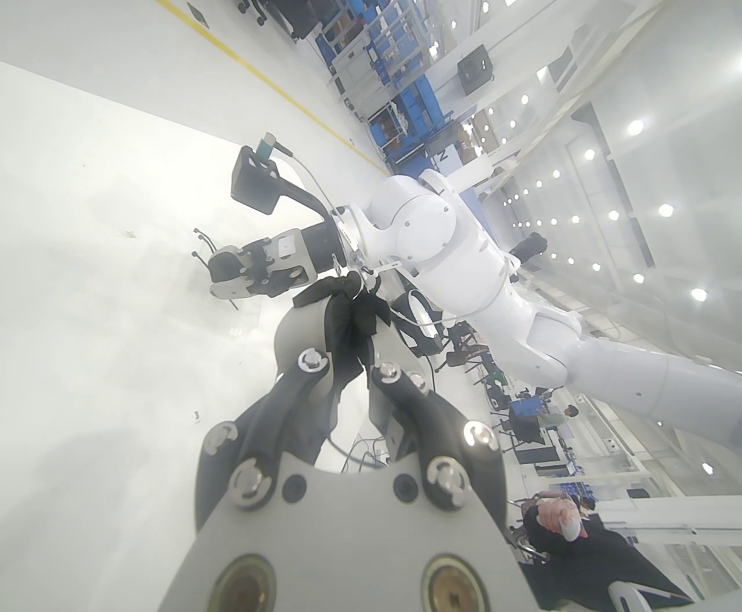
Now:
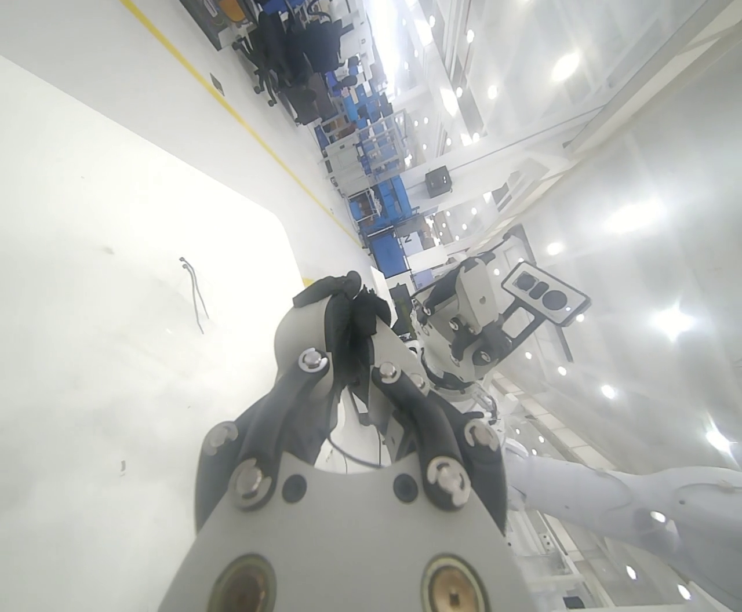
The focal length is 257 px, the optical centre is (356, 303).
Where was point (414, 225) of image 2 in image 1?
[449, 137]
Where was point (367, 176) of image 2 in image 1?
[385, 86]
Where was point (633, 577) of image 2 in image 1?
[709, 472]
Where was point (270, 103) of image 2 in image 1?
[260, 21]
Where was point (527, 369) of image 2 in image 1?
[594, 282]
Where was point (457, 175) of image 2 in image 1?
[499, 54]
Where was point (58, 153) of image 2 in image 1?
[54, 145]
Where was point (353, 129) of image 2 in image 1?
[361, 26]
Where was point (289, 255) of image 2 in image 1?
hidden
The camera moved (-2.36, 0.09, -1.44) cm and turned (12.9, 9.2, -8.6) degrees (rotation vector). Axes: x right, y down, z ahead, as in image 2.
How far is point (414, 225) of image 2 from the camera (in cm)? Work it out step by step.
In image 1: (449, 137)
Lens distortion: small
With the camera's turn undone = (449, 137) rotated by (-12.9, -9.2, 8.6) degrees = (414, 225)
Disparity in x = 414 - 414 = 0 px, too small to triangulate
Depth by eye ≈ 589.4 cm
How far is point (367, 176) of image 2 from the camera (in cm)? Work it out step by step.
In image 1: (385, 86)
Lens distortion: small
With the camera's turn undone = (385, 86) rotated by (-12.9, -9.2, 8.6) degrees = (366, 175)
Disparity in x = 366 - 367 = -1 px, too small to triangulate
Depth by eye ≈ 532.8 cm
